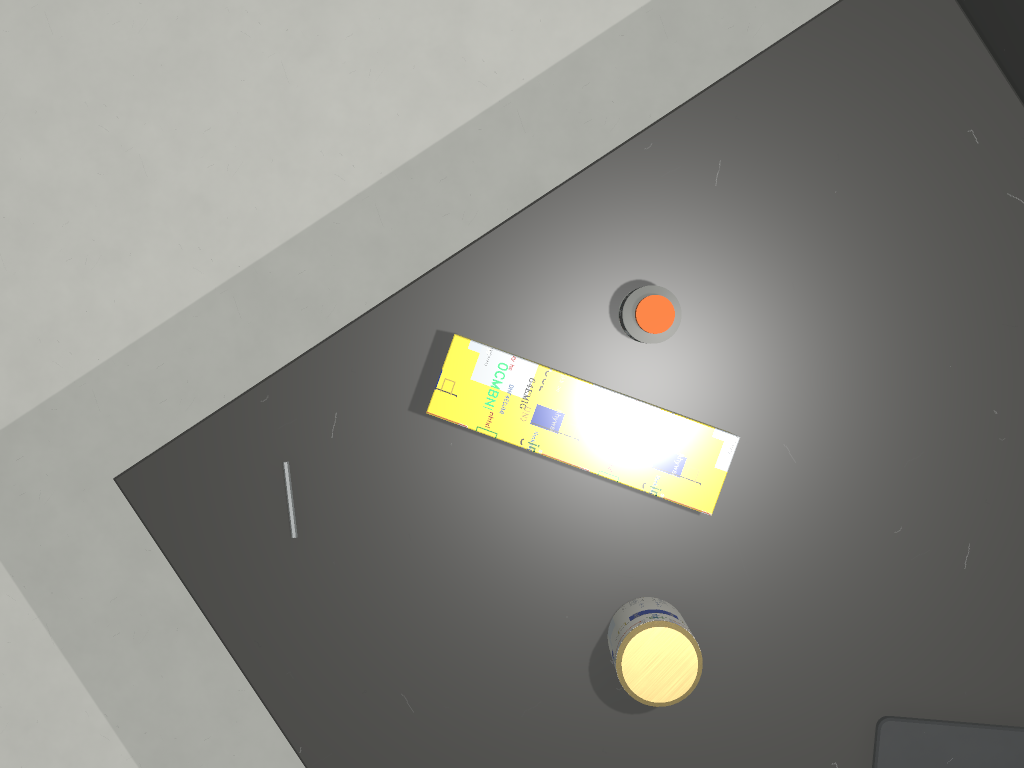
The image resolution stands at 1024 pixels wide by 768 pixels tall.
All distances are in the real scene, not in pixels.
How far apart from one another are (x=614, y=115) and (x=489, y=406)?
85.2 cm

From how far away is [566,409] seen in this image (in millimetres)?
1358

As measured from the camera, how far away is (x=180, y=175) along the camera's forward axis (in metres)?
2.124

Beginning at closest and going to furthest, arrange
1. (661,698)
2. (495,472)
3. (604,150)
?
(661,698)
(495,472)
(604,150)

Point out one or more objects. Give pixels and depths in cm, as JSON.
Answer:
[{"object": "bottle", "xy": [650, 314], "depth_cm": 132.6}, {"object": "can", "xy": [654, 652], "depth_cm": 130.8}]

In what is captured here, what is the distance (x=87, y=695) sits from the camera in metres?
2.147

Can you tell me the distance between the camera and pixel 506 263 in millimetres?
1419

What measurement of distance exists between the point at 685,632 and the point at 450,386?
0.264 meters

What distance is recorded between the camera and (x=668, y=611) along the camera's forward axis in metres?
1.366

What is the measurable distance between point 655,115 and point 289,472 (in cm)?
88.4

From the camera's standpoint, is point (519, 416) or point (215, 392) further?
point (215, 392)

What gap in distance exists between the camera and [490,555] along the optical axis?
4.684 ft

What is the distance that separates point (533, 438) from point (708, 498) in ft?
0.479

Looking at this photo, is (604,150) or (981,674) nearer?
(981,674)

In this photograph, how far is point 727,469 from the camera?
1360mm

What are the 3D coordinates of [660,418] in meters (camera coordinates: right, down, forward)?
(0.117, 0.027, 1.358)

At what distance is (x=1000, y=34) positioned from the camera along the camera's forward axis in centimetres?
174.6

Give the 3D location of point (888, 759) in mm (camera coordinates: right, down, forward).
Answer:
(310, 309, 1422)
